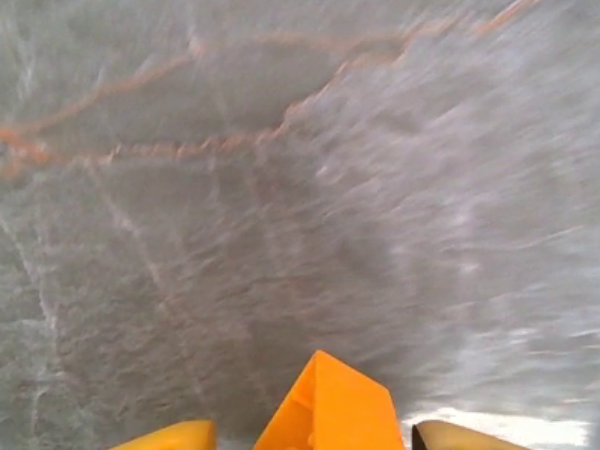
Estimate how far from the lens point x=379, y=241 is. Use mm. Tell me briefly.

The depth of point x=379, y=241 is 112 mm.

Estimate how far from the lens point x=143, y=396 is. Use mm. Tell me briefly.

The depth of point x=143, y=396 is 111 mm.

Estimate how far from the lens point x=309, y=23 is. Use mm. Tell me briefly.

The depth of point x=309, y=23 is 107 mm.

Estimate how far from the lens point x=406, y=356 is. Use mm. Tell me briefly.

The depth of point x=406, y=356 is 115 mm.

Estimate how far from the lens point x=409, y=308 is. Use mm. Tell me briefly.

The depth of point x=409, y=308 is 114 mm.

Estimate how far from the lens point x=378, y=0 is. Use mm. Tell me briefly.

The depth of point x=378, y=0 is 107 mm.

